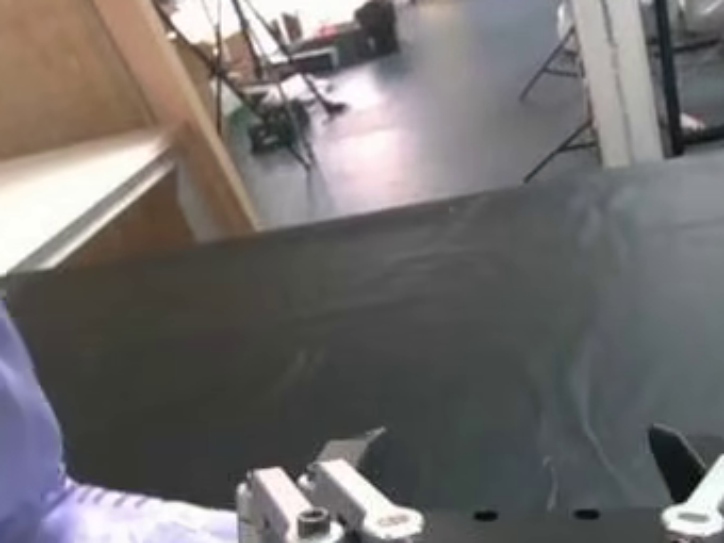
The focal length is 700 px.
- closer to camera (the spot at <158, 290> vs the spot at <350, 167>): spot at <158, 290>
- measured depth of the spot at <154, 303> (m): 0.72
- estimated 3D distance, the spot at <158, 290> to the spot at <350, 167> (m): 2.70
